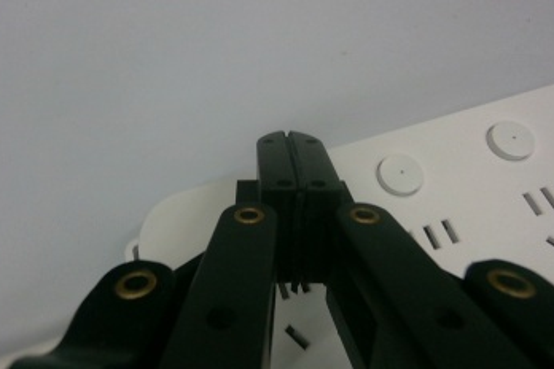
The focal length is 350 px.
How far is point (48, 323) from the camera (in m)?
0.13
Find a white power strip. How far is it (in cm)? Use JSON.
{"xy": [481, 175], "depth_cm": 11.7}
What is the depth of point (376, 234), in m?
0.07
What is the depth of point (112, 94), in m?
0.17
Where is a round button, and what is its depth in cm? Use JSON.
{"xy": [400, 170], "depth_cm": 11.7}
